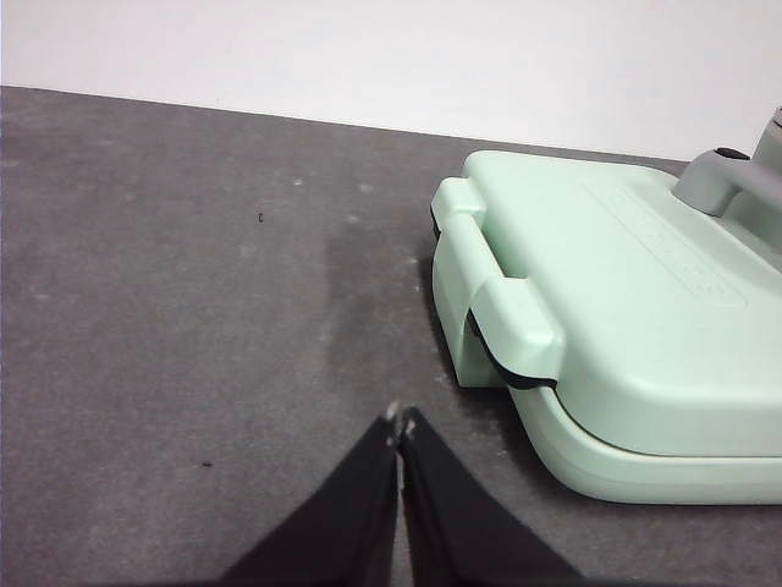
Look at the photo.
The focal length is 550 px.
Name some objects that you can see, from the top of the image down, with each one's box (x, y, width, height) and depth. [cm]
gray metal object: [672, 109, 110, 107], 34.1 cm
mint green plastic case: [431, 152, 351, 352], 22.7 cm

